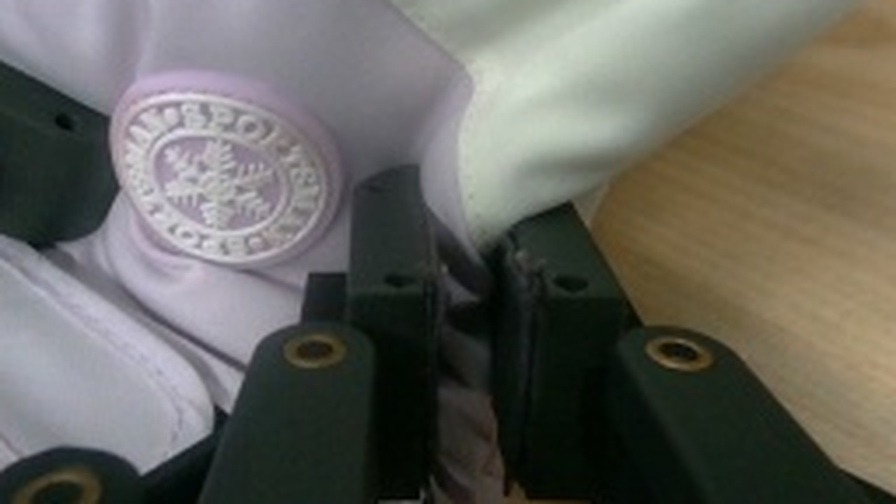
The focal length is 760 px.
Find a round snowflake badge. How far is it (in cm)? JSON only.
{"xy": [225, 162], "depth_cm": 9.0}
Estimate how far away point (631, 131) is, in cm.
8.5
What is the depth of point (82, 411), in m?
0.104
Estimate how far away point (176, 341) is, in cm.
11.2
